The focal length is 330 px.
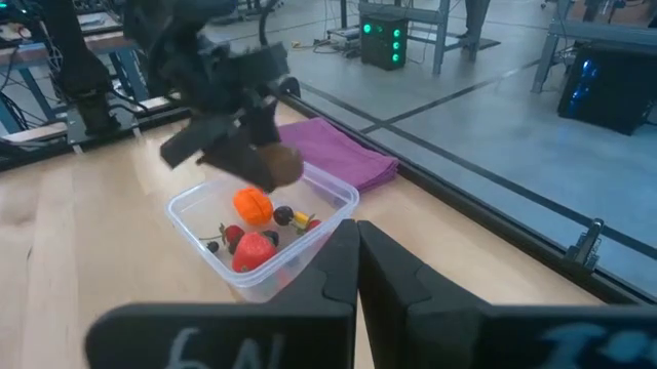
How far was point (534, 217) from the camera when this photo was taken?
163.4cm

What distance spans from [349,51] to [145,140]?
3.599 m

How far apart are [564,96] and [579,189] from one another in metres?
1.036

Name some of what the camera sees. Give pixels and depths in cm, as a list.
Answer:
- red strawberry [256,252]: 34.5 cm
- orange ball [254,204]: 40.8 cm

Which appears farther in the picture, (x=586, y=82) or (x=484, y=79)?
(x=484, y=79)

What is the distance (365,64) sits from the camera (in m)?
3.650

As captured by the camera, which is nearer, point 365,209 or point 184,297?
point 184,297

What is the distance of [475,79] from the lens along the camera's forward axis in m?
3.117

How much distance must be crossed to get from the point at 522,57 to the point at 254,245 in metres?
4.088

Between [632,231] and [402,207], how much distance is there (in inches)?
68.05

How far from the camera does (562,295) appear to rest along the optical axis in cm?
32.8

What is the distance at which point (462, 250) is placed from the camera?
0.382m

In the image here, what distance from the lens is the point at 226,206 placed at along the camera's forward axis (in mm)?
420

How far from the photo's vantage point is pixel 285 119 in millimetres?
697

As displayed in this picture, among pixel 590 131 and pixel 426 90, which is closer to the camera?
pixel 590 131

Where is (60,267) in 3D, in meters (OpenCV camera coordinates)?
(-0.324, 0.104, 0.400)

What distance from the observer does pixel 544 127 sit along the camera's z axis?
2.349 m

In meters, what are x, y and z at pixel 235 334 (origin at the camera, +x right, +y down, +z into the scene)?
(-0.009, 0.016, 0.034)
